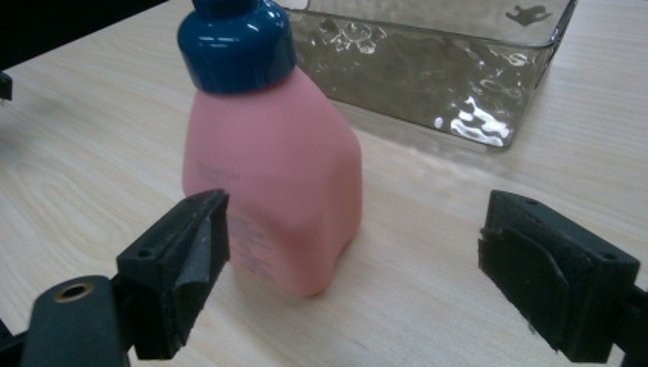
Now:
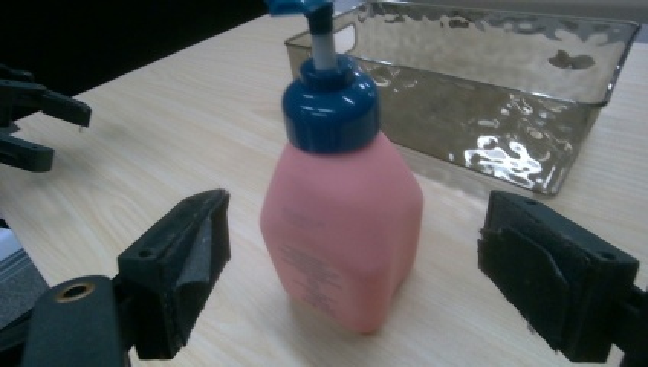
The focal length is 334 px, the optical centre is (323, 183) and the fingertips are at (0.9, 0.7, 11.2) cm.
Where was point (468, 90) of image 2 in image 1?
[417, 41]
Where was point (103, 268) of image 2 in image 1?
[31, 249]
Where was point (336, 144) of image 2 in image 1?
[243, 81]
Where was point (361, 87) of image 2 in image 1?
[270, 15]
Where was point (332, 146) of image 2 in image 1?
[238, 83]
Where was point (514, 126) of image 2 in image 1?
[466, 78]
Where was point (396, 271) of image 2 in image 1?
[333, 228]
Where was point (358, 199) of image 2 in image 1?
[274, 145]
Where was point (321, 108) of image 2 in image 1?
[221, 38]
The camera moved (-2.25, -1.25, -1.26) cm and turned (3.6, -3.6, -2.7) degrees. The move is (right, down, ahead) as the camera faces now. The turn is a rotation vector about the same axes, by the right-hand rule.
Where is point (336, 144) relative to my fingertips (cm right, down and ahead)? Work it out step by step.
Same point in image 1: (243, 81)
Lens distortion: small
With the camera's turn undone = (243, 81) rotated by (-3.6, 3.6, 2.7) degrees = (270, 102)
Disparity in x = 270 - 336 = -66 px
Pixels from centre = 270 - 323 = -53 px
Depth = (focal length * move right - pixels from centre * move ahead) / disparity = (334 * (-2.25) - (-53) * (-1.26)) / (-66) = (-751.5 - 66.78) / (-66) = -818.28 / (-66) = 12.4 cm
Right of the camera = (x - centre x) * depth / focal length = (336 - 323) * 12.4 / 334 = 0.5 cm
Down from the camera = (y - centre y) * depth / focal length = (144 - 183) * 12.4 / 334 = -1.4 cm
Offset = (right, down, depth) - fingertips = (0.5, -1.4, 12.4) - (0.9, 0.7, 11.2) = (-0.4, -2.1, 1.2) cm
If I closed now, would that point be between the fingertips? no
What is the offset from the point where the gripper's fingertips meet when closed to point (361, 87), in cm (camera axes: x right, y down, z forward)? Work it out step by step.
Same point in image 1: (270, 15)
Lens distortion: small
With the camera's turn undone = (270, 15) rotated by (-3.6, 3.6, 2.7) degrees = (300, 40)
Disparity in x = 300 - 361 = -61 px
Pixels from centre = 300 - 323 = -23 px
Depth = (focal length * move right - pixels from centre * move ahead) / disparity = (334 * (-2.25) - (-23) * (-1.26)) / (-61) = (-751.5 - 28.98) / (-61) = -780.48 / (-61) = 12.8 cm
Right of the camera = (x - centre x) * depth / focal length = (361 - 323) * 12.8 / 334 = 1.5 cm
Down from the camera = (y - centre y) * depth / focal length = (87 - 183) * 12.8 / 334 = -3.7 cm
Offset = (right, down, depth) - fingertips = (1.5, -3.7, 12.8) - (0.9, 0.7, 11.2) = (0.6, -4.4, 1.6) cm
If I closed now, would that point be between the fingertips? no
